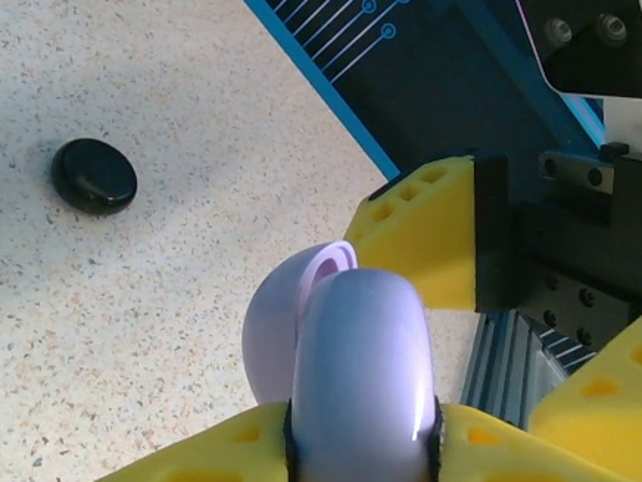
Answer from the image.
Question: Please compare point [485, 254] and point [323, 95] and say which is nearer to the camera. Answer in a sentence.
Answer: It's point [485, 254].

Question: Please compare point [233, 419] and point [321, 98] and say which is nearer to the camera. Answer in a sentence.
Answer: It's point [233, 419].

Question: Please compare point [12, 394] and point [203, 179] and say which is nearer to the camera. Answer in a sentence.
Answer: It's point [12, 394].

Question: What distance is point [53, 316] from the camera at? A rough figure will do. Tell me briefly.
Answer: 297 mm or so.

